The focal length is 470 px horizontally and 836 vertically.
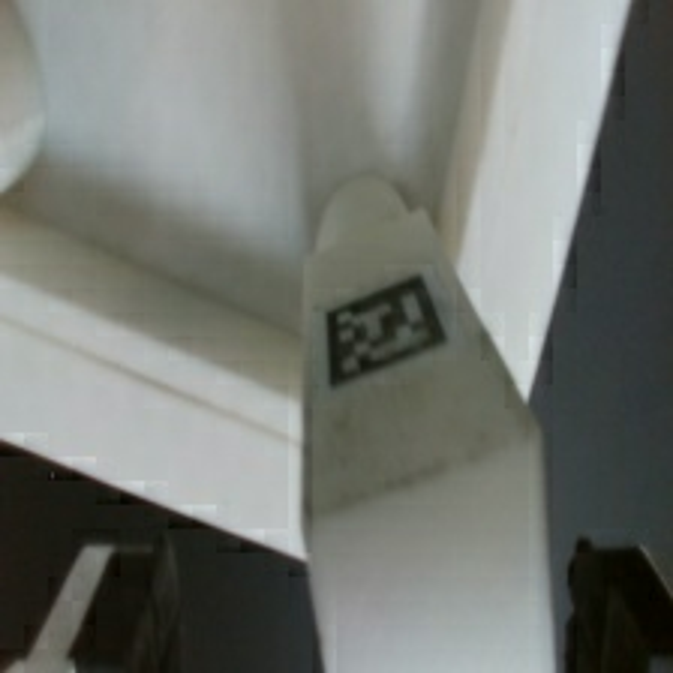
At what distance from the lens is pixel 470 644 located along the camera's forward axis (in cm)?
6.5

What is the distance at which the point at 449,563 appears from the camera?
62 millimetres

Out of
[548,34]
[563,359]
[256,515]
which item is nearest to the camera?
[548,34]

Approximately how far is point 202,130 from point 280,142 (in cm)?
2.3

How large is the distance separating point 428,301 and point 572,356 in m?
0.10

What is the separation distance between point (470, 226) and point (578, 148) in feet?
0.09

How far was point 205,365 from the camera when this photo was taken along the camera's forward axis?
0.13m

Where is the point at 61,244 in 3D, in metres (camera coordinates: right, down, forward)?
(-0.083, -0.014, 0.141)

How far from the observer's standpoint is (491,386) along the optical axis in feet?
0.22

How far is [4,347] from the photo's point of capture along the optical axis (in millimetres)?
127

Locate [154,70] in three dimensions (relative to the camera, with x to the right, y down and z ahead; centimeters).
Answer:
(-5.3, -4.2, 13.6)

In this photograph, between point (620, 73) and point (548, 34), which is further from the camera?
point (620, 73)

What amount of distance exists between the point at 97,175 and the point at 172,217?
0.88 inches

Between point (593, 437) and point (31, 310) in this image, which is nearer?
point (31, 310)

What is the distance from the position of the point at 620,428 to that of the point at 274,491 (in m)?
0.12

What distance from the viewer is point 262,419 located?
13.2 centimetres

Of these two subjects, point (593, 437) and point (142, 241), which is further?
point (593, 437)

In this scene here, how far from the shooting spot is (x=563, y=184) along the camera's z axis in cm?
12.0

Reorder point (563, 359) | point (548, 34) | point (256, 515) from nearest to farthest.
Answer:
point (548, 34) < point (256, 515) < point (563, 359)

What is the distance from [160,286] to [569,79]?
117 mm

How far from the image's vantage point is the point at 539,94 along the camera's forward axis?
0.378ft

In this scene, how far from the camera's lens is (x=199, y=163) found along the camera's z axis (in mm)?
142

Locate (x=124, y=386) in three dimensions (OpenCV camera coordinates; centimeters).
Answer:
(-5.9, 0.8, 13.0)
